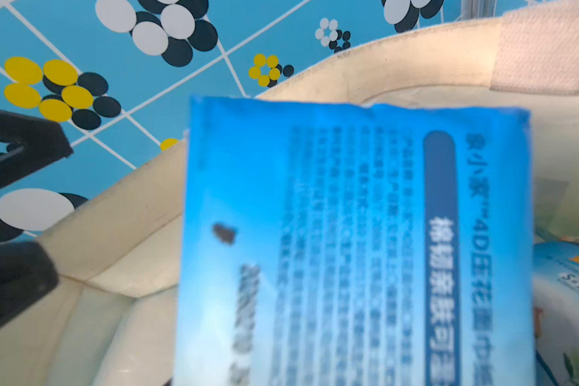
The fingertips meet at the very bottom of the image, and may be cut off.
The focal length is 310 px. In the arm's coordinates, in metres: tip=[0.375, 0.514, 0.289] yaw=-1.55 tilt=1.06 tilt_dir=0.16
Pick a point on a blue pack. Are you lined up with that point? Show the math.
Blue pack: pixel (355, 291)
Spot straight below the gripper: (338, 380)
Offset right in the picture ≈ 0.013 m
Offset up in the picture ≈ 0.012 m
Picture right, in the arm's axes = (cos(yaw), sin(yaw)) = (cos(-1.55), sin(-1.55)) = (0.021, -1.000)
Picture up, in the arm's axes = (-sin(yaw), cos(yaw)) = (1.000, 0.021)
Move = offset right * picture right + offset up * picture up = 0.013 * (0.021, -1.000) + 0.012 * (1.000, 0.021) = (0.012, -0.013) m
Goal = tip + move = (0.375, 0.514) + (0.012, -0.013) = (0.387, 0.501) m
Distance to move = sqrt(0.012^2 + (-0.013)^2) = 0.018 m
Lined up (within 0.02 m)? 0.018 < 0.02, so yes
